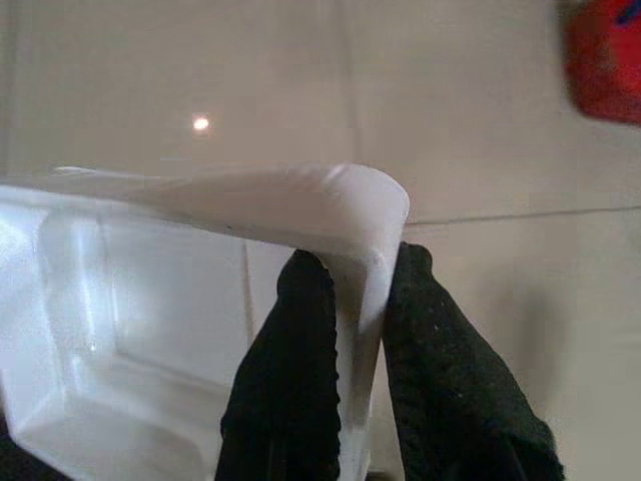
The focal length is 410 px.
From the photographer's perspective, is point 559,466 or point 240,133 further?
point 240,133

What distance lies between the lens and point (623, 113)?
66.5 centimetres

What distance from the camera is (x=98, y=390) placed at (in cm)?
21.2

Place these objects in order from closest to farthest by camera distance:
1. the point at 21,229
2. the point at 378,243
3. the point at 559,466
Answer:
the point at 559,466 → the point at 378,243 → the point at 21,229

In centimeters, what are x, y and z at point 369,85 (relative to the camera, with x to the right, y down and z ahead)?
(7.5, -25.4, 65.2)

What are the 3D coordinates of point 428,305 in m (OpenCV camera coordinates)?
(0.018, 0.011, 0.070)

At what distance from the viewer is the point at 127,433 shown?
19.6 centimetres

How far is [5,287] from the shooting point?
19.1 cm

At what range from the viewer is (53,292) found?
0.20 meters

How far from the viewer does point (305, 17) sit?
0.67 m

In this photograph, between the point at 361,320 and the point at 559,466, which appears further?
the point at 361,320

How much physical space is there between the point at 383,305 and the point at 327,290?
1.2 centimetres

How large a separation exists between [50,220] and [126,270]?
0.04 m

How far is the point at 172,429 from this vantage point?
0.19 metres

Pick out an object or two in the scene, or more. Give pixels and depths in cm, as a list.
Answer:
- white tray (151,301): 20.2 cm

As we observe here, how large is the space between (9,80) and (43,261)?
58.8cm

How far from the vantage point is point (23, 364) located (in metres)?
0.20

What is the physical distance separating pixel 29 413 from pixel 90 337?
1.70 inches
